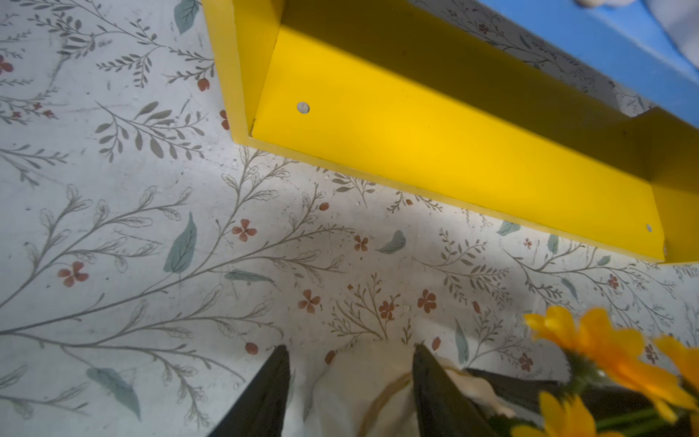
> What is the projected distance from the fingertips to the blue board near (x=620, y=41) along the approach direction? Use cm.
3.8 cm from the fingertips.
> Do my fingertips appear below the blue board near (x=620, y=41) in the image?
Yes.
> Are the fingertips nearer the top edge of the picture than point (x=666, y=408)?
Yes.
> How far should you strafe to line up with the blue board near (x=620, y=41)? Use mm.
Estimate: 93 mm to the right.
